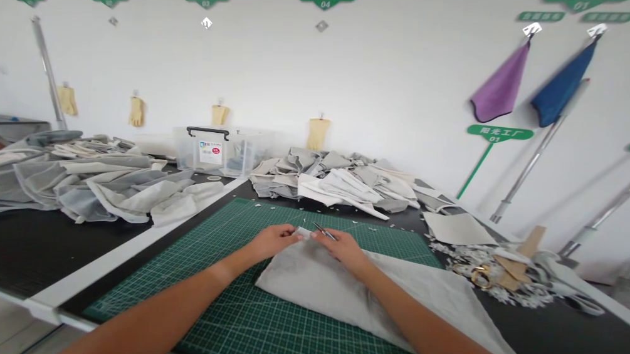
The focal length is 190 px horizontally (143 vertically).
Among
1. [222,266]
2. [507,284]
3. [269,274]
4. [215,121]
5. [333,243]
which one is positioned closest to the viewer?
[222,266]

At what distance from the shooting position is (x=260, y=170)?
0.989 meters

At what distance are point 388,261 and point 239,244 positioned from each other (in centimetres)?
35.3

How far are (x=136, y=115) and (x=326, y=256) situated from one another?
2.164 meters

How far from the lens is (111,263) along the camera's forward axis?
0.338m

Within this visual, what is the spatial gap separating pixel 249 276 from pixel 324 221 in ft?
1.000

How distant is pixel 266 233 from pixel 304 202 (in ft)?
1.161

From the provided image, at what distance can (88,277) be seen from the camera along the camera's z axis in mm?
311

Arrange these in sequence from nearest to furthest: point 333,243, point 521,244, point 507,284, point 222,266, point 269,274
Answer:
point 222,266 < point 269,274 < point 333,243 < point 507,284 < point 521,244

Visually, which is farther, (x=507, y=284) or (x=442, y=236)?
(x=442, y=236)

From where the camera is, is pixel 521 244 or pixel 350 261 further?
pixel 521 244

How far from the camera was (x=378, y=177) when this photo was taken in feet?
3.017

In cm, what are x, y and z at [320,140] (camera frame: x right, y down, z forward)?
(3.1, -34.1, 132.7)

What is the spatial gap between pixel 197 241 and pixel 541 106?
5.875ft

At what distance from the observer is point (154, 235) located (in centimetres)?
42.3

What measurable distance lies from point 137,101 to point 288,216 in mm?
1945

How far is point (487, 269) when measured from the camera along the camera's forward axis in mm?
554

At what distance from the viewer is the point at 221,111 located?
1.315m

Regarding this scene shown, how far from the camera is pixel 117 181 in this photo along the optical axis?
0.535 m

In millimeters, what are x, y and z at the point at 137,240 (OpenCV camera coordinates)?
(-400, 191, 400)

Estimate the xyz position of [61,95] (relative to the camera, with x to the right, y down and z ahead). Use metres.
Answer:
(-2.665, -1.131, 1.579)

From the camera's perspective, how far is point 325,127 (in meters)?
1.292

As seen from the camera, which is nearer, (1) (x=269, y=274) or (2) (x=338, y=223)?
(1) (x=269, y=274)
